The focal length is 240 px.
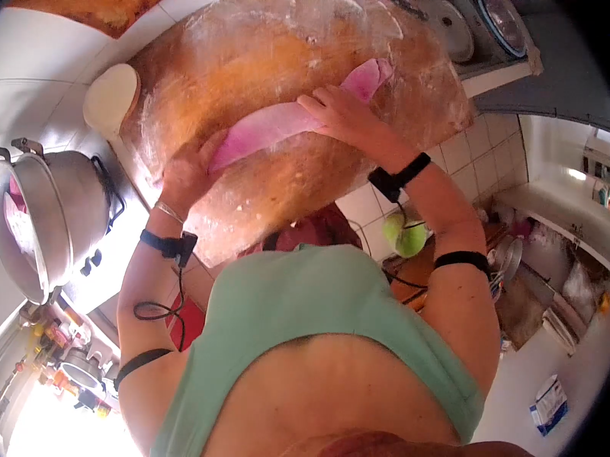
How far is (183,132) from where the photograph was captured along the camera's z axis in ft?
1.425

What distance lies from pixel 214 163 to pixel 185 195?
8.2 cm

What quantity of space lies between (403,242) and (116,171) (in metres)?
1.675

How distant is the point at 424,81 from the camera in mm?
450

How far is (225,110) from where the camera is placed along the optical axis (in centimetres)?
43.2

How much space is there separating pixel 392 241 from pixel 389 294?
4.482 feet

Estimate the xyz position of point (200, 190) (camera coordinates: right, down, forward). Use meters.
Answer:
(-0.189, -0.071, 0.393)

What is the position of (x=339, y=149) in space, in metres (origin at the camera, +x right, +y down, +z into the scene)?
(0.079, -0.174, 0.494)

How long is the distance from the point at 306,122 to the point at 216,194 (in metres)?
0.252

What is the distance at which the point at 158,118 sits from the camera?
41.2 cm

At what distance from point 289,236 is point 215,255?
19.6 cm

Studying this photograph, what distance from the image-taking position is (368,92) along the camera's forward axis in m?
0.404

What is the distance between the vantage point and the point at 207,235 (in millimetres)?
525

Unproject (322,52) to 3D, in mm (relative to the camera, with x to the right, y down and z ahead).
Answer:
(49, -386, 408)

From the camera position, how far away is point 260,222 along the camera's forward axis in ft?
1.742

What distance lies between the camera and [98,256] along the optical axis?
0.545 m

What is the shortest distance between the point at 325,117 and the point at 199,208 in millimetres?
340

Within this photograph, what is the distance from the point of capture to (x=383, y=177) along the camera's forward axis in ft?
1.361
